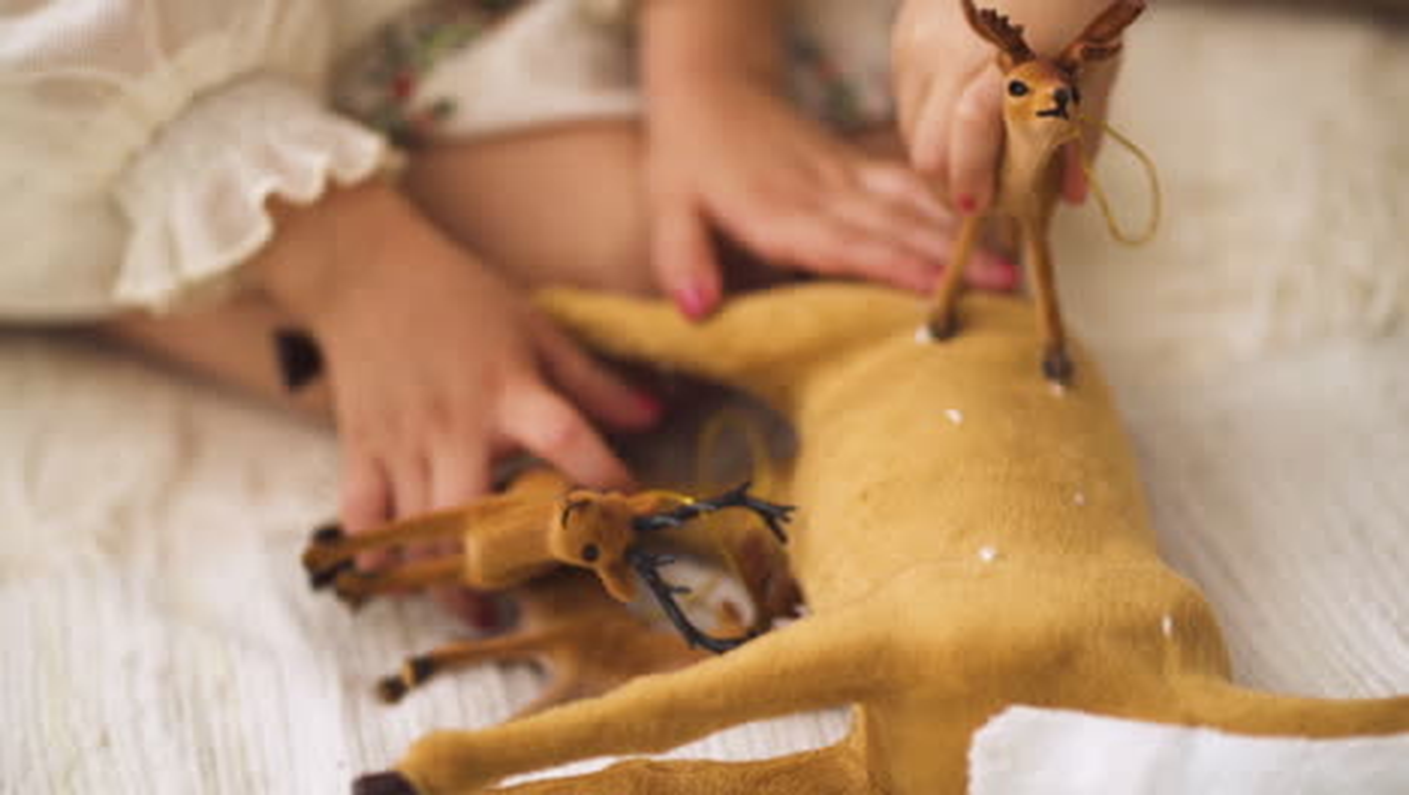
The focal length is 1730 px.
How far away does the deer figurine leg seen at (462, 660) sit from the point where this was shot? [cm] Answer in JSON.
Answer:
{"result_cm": 48.4}
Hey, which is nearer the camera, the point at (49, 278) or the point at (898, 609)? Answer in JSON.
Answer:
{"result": "point at (898, 609)"}
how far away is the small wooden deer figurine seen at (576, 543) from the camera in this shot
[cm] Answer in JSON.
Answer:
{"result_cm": 40.3}
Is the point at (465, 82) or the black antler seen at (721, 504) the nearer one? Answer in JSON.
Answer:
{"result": "black antler seen at (721, 504)"}
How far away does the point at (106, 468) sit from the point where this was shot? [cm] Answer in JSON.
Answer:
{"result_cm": 55.7}
